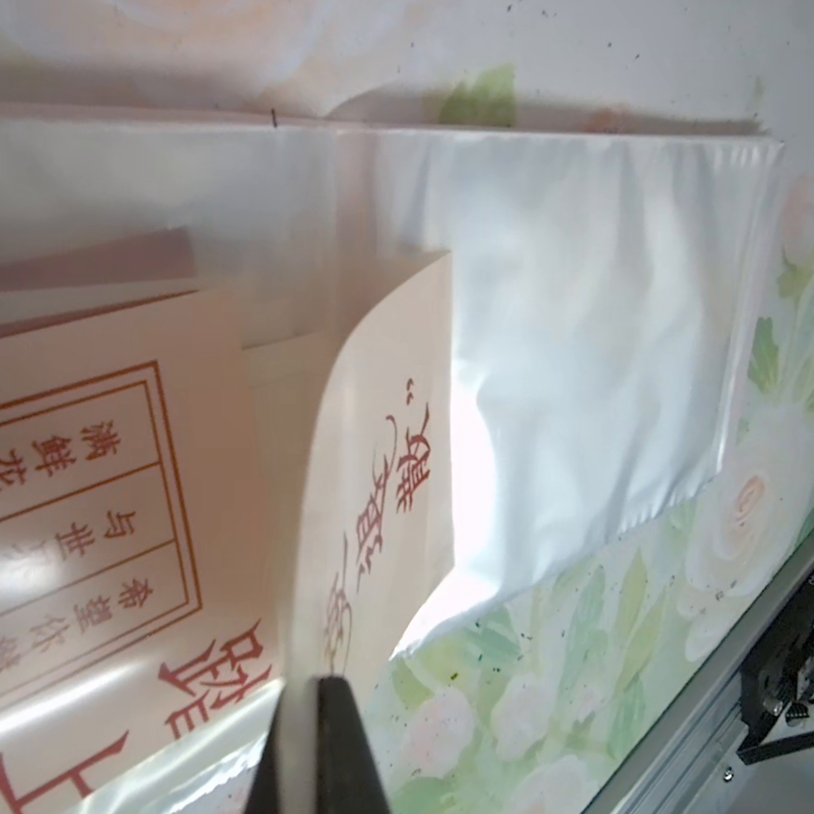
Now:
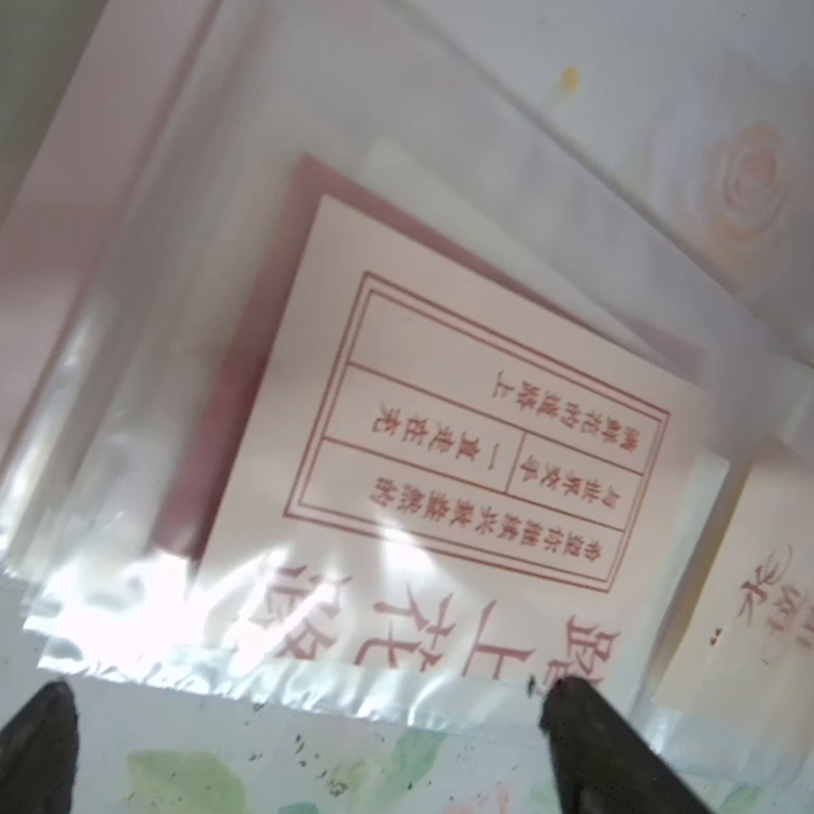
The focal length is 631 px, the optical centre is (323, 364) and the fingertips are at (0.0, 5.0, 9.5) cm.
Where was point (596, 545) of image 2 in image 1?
[136, 584]
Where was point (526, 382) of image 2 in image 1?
out of view
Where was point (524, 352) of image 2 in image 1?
out of view
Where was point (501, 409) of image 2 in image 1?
out of view
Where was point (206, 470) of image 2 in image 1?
out of view
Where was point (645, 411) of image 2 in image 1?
[102, 389]
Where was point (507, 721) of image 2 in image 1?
[170, 783]
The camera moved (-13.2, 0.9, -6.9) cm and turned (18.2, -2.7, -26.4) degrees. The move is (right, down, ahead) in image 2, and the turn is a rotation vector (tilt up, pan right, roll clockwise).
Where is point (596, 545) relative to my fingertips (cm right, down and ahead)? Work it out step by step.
In image 1: (136, 584)
Lens distortion: small
Without the rotation = (136, 584) rotated by (-18.2, 2.7, 26.4) degrees = (4, 707)
Disparity in x = 4 - 596 = -592 px
Pixels from centre = 4 - 323 = -319 px
Depth = (focal length * move right - pixels from centre * move ahead) / disparity = (631 * (-13.2) - (-319) * (-6.9)) / (-592) = (-8329.2 - 2201.1) / (-592) = -10530.3 / (-592) = 17.8 cm
Right of the camera: about 7.7 cm
Down from the camera: about 4.8 cm
Offset = (right, down, depth) - fingertips = (7.7, 4.8, 17.8) - (0.0, 5.0, 9.5) = (7.7, -0.2, 8.3) cm
Between the fingers? no
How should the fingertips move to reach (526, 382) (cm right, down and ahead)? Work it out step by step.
In image 1: out of view, so can't triangulate
Estimated depth: about 15.8 cm
Right of the camera = (x - centre x) * depth / focal length = (526 - 323) * 15.8 / 631 = 5.1 cm
Down from the camera = (y - centre y) * depth / focal length = (382 - 364) * 15.8 / 631 = 0.5 cm
Offset = (right, down, depth) - fingertips = (5.1, 0.5, 15.8) - (0.0, 5.0, 9.5) = (5.1, -4.5, 6.3) cm
Between the fingers? no
